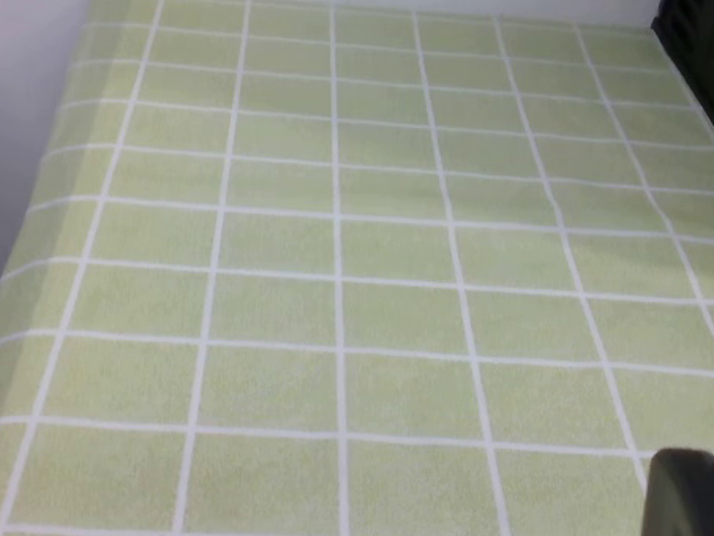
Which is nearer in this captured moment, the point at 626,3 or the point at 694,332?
the point at 694,332

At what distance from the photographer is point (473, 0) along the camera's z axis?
0.591 m

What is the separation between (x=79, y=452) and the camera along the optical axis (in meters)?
0.294

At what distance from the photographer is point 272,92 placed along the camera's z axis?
0.490 m

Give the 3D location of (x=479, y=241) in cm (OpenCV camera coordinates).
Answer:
(5.2, -1.1, 40.8)

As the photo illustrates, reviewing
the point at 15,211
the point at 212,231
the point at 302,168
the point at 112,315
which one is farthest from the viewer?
the point at 15,211

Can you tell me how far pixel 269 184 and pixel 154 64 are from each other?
0.121 meters

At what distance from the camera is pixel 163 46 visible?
51.6cm

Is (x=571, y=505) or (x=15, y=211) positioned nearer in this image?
(x=571, y=505)

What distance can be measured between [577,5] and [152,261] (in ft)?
1.148

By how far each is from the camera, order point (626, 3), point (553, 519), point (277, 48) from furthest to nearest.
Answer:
1. point (626, 3)
2. point (277, 48)
3. point (553, 519)

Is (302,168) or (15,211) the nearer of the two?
(302,168)

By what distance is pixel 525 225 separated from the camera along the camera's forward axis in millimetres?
421

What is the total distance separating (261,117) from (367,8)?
15.1 centimetres

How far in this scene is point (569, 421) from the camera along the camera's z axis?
12.97 inches

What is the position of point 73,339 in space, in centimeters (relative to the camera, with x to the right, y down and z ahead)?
(-9.8, 2.5, 33.4)

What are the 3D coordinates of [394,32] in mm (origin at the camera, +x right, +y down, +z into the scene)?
(22, -137, 562)

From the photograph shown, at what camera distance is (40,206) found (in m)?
0.404

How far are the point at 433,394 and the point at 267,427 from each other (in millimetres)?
60

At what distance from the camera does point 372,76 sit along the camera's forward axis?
517 millimetres

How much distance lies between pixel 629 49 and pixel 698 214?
0.566 feet

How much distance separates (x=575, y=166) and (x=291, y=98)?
0.145m

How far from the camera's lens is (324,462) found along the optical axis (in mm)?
302
